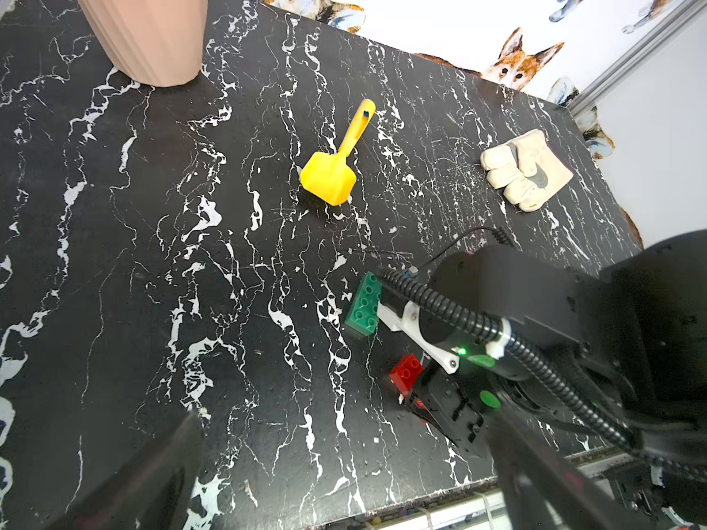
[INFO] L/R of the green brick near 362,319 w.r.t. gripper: right
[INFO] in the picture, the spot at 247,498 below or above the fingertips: below
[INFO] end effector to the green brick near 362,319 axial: 20.4 cm
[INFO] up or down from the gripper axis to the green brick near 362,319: down
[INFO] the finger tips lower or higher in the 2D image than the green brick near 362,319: lower
